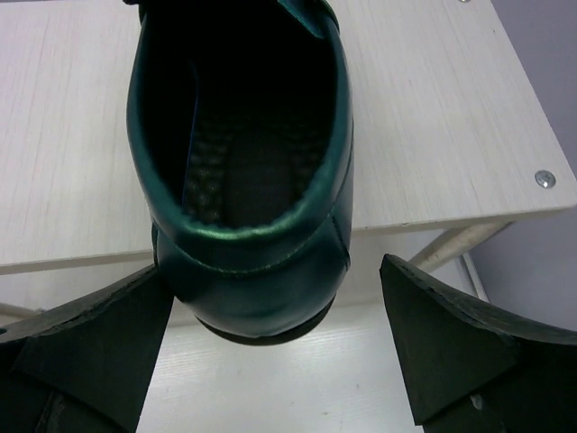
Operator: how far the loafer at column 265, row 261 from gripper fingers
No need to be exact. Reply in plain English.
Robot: Straight-line range from the fingertips to the loafer at column 265, row 261: 6 cm.
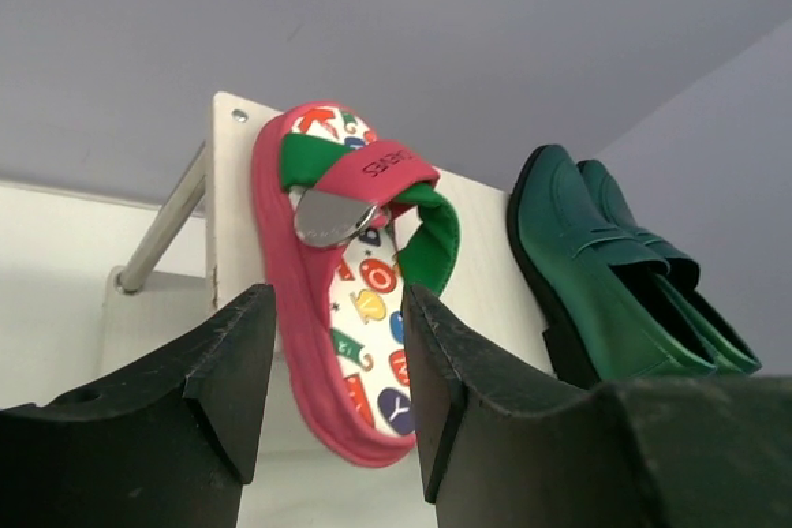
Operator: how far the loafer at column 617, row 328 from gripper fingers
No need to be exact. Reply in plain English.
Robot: Straight-line range from the fingertips to the loafer at column 617, row 328: 34 cm.
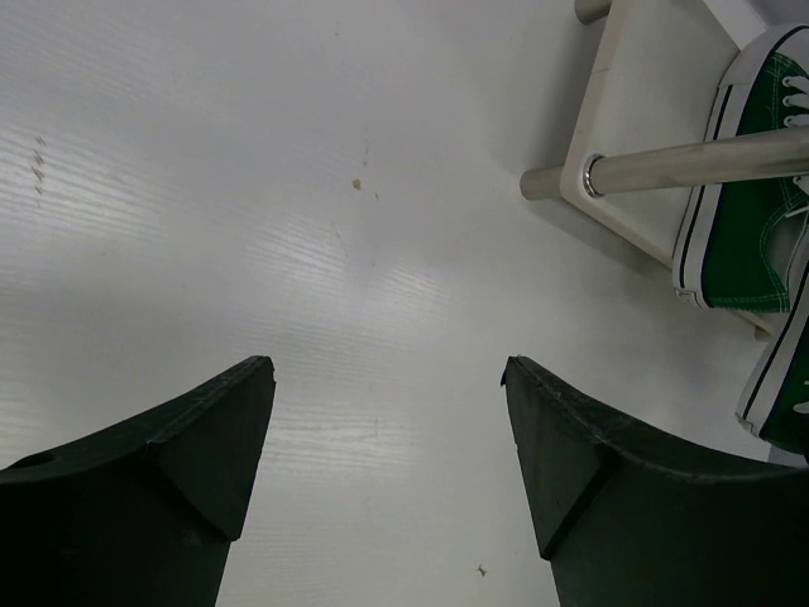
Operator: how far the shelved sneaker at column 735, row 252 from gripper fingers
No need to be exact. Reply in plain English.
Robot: Straight-line range from the fingertips to the shelved sneaker at column 735, row 252: 35 cm.
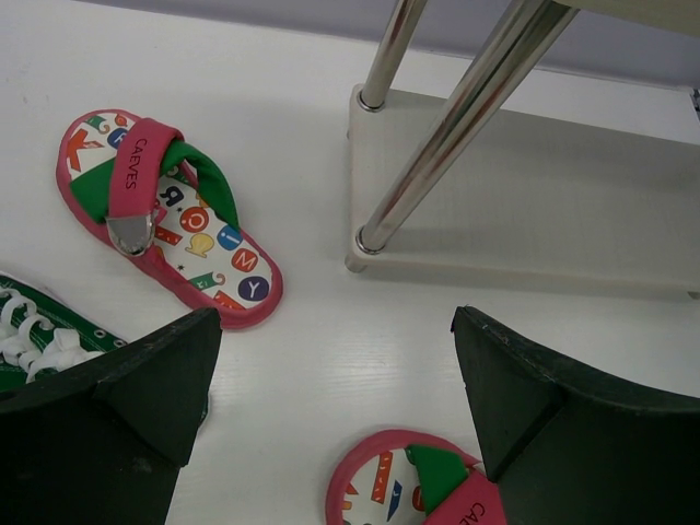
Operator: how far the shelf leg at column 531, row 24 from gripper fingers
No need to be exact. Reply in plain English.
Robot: Straight-line range from the fingertips to the shelf leg at column 531, row 24: 14 cm.
